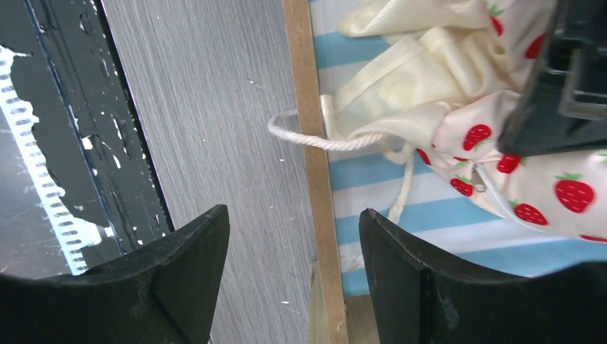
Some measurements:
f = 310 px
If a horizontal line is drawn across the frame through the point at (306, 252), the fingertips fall above it.
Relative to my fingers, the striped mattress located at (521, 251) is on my right.
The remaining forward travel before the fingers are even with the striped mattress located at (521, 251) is 1.2 cm.
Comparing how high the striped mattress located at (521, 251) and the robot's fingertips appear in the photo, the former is lower.
